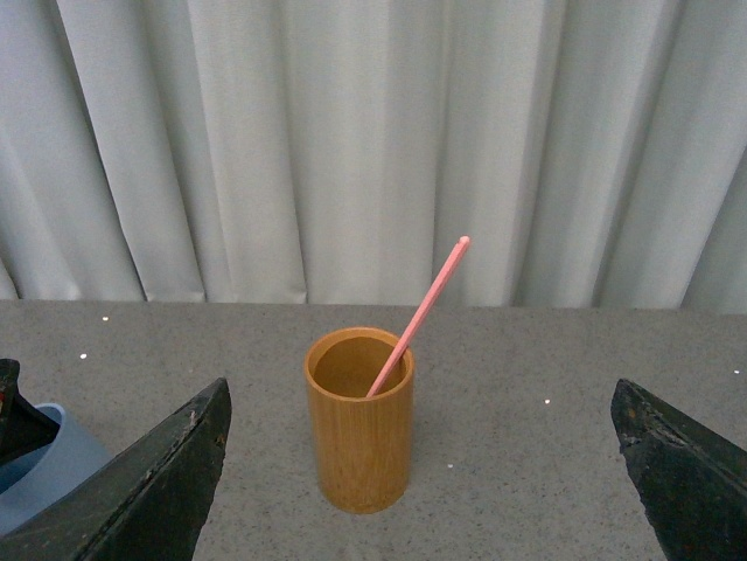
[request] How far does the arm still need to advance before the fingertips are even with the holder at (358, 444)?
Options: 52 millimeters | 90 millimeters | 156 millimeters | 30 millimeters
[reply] 156 millimeters
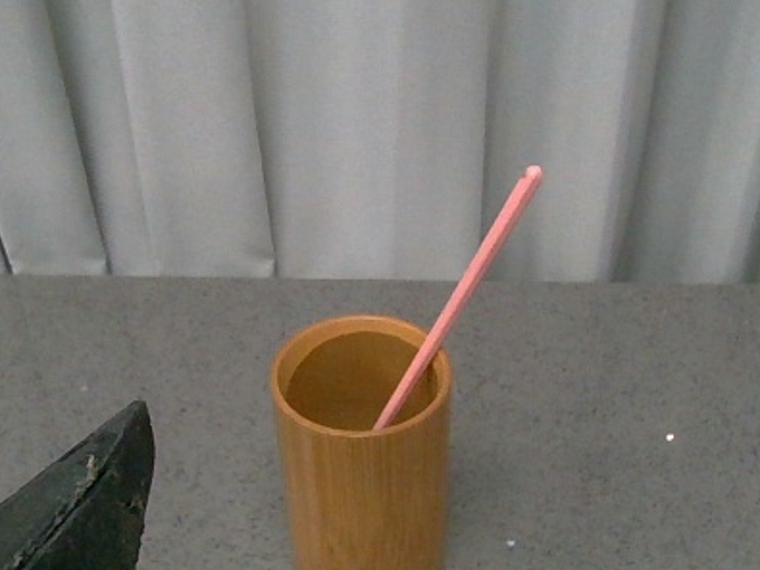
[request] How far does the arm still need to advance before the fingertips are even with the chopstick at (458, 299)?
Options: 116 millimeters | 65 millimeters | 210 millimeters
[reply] 210 millimeters
